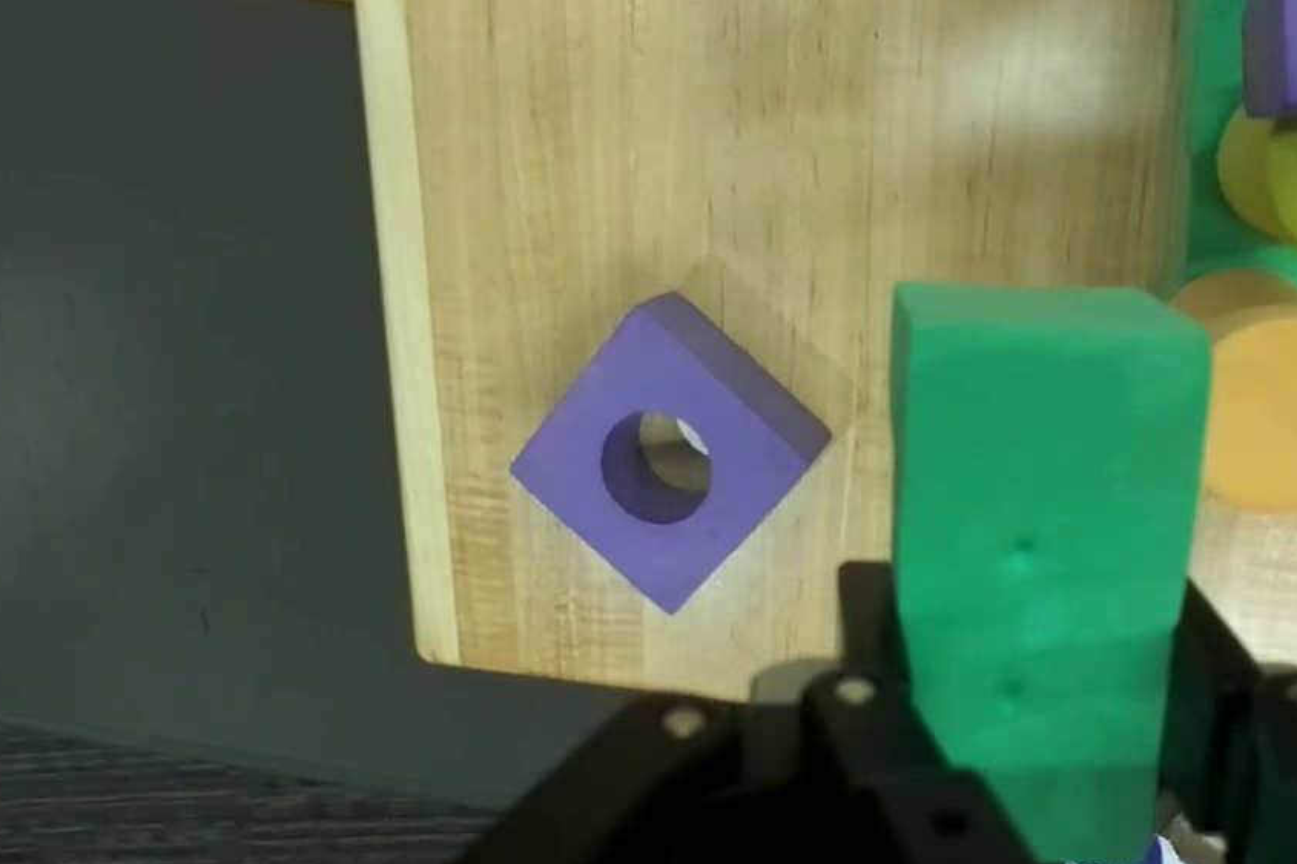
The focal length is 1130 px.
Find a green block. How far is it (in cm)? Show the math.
Position in the image: (1047, 373)
Edge pixels: (895, 569), (1185, 577)
Size in pixels = √((1185 - 895)² + (577 - 569)²) = 290 px
Real size ≈ 3.7 cm
Distance = focal length × real size / size in pixels = 1130 × 3.7 / 290 = 14.4 cm
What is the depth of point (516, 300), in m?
0.402
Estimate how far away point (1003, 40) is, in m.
0.341
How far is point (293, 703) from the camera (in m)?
1.780
